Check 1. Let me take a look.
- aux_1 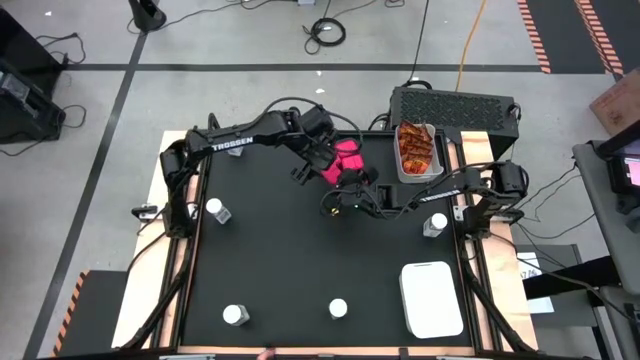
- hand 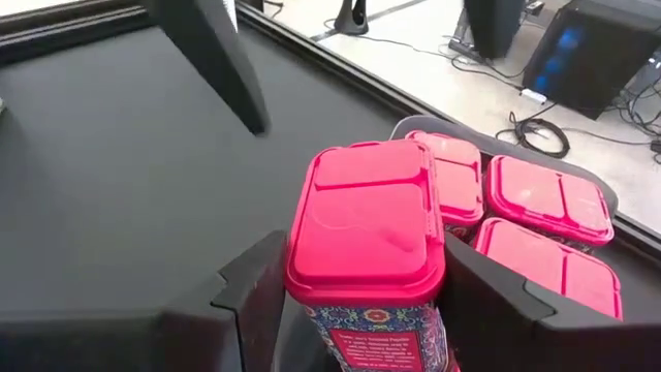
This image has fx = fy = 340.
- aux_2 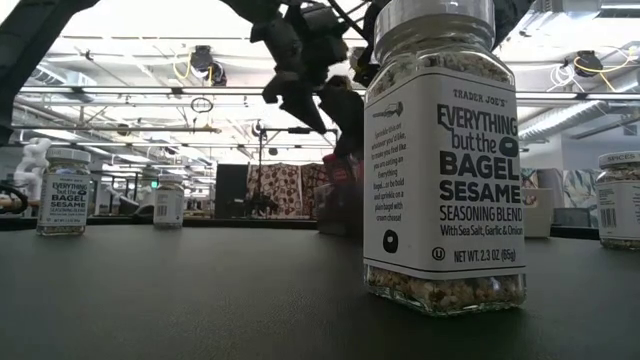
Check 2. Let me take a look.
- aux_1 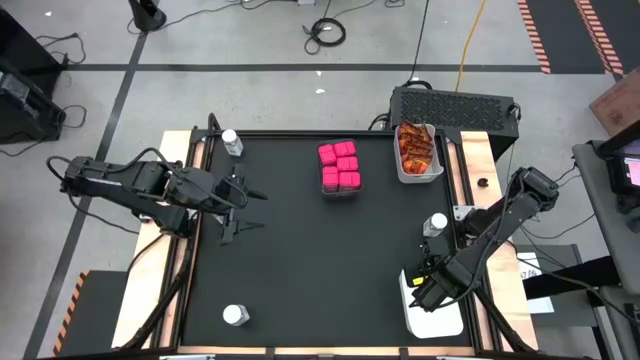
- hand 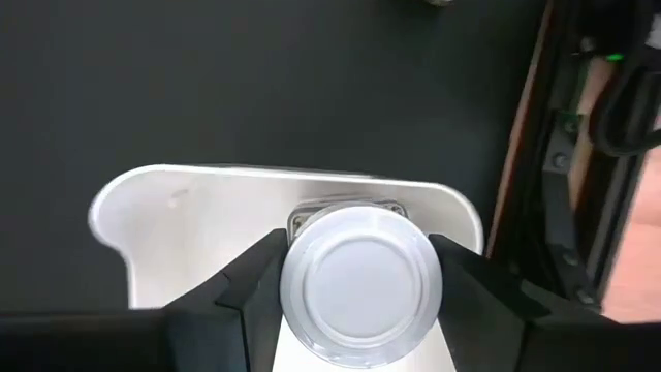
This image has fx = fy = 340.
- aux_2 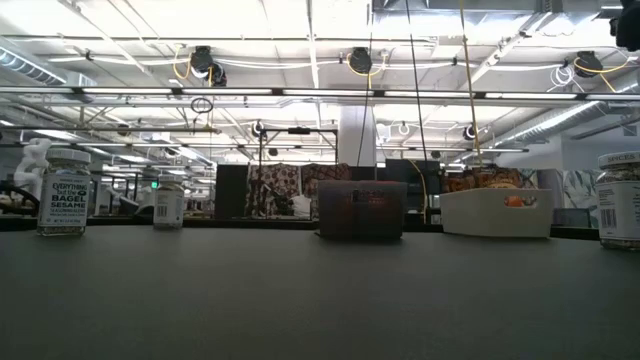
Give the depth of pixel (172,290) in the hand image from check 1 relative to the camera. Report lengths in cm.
22.0 cm or so.

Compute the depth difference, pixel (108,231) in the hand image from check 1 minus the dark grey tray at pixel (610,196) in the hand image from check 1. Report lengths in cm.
Pixel (108,231) in the hand image from check 1 is farther by 4.7 cm.

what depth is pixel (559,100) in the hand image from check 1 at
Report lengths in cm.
Looks like 200.8 cm.

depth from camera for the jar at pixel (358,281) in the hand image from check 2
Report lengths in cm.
8.7 cm from the camera.

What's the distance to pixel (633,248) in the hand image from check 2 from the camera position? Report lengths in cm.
It's roughly 23.9 cm from the lens.

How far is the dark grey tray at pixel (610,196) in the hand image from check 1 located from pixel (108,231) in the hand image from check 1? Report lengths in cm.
approx 33.3 cm

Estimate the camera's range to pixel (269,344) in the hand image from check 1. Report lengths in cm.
Roughly 7.9 cm.

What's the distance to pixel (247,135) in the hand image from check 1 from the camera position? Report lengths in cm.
Roughly 32.5 cm from the viewpoint.

